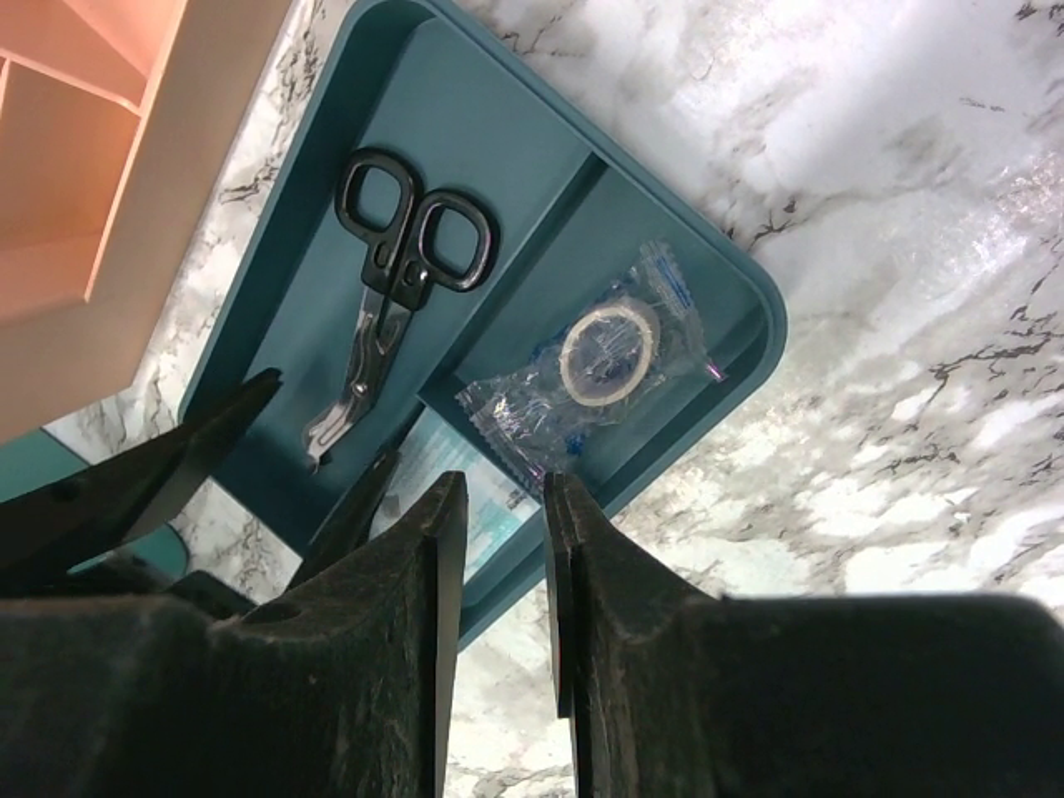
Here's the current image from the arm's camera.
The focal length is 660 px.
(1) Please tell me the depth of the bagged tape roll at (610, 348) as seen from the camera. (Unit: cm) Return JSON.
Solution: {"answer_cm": 21.0}
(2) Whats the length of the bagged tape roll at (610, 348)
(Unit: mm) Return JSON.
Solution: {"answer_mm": 39}
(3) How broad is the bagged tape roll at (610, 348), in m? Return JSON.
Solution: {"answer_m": 0.028}
